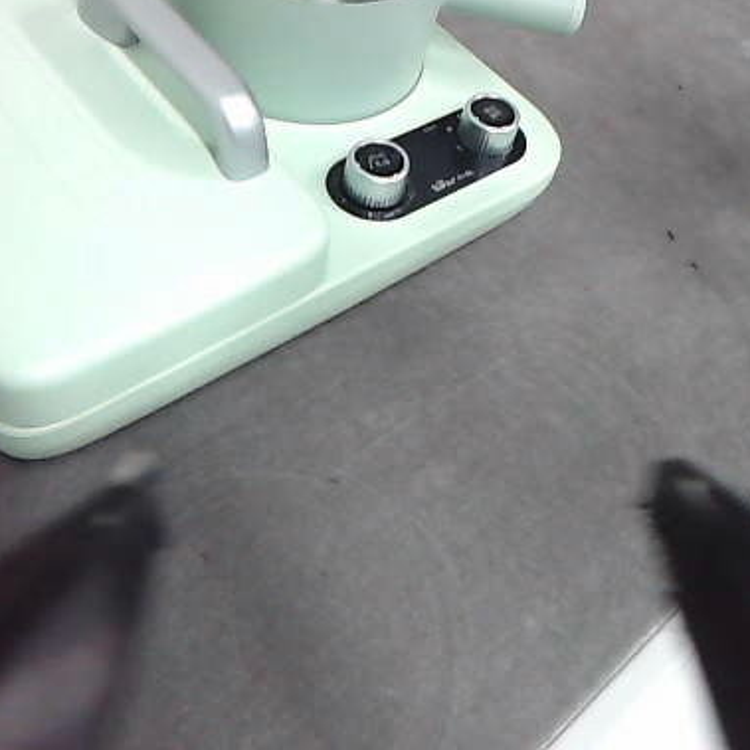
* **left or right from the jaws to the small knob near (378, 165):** left
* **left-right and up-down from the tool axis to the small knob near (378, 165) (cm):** left: 1.7, down: 3.9
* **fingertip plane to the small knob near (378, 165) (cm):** 35.4
